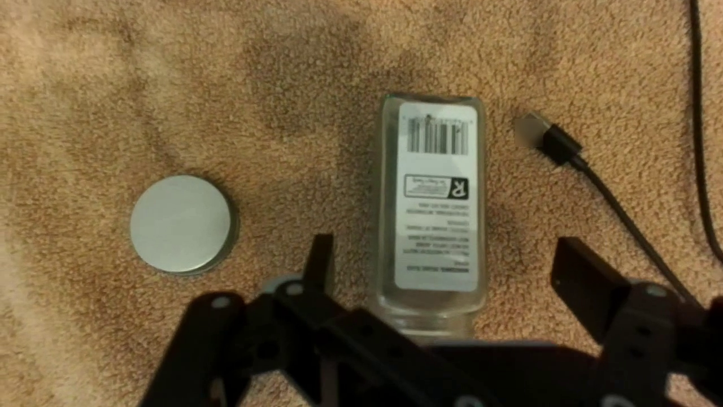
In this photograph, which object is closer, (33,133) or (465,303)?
(465,303)

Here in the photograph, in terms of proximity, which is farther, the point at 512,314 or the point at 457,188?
the point at 512,314

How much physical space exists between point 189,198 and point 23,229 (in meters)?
0.075

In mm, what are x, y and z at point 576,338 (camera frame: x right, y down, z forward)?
(97, 61, 189)

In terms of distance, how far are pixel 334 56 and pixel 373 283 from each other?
11.3 centimetres

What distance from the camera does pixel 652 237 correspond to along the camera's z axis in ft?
0.652

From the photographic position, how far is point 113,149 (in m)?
0.189

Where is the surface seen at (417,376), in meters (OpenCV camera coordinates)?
(0.009, 0.031, 0.076)

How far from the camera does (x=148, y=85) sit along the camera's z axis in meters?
0.197

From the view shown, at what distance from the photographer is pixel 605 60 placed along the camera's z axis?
0.214 meters

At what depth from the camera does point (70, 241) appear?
18.1cm

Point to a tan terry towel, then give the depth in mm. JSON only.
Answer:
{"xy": [294, 113], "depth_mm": 198}

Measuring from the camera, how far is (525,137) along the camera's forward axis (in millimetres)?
204

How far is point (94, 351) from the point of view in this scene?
6.86 inches

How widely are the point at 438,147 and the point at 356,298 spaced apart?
77 mm

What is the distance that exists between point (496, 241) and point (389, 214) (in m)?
0.065

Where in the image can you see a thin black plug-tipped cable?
[561, 145]

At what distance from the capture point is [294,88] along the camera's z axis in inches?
7.89

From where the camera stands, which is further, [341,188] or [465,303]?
[341,188]
